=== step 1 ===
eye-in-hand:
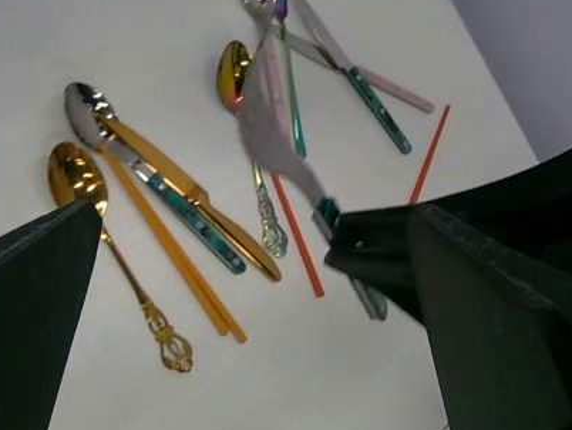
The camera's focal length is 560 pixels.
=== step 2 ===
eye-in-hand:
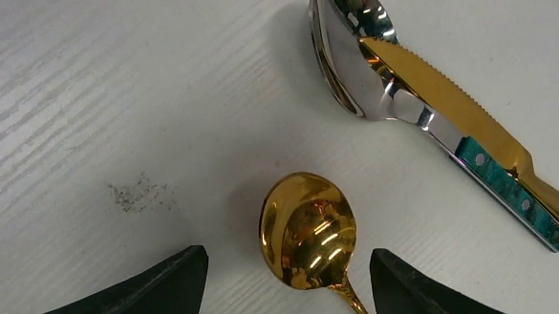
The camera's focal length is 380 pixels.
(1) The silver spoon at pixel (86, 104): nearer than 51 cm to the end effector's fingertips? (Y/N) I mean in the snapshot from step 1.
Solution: Y
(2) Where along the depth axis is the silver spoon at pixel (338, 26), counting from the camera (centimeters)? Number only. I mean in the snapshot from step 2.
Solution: 12.4
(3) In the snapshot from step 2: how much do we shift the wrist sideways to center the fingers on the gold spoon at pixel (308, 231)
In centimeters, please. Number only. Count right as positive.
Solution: +0.8
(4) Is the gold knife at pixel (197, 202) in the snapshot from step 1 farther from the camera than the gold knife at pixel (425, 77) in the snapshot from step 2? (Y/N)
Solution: Y
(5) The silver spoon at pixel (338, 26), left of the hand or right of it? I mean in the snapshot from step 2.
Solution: right
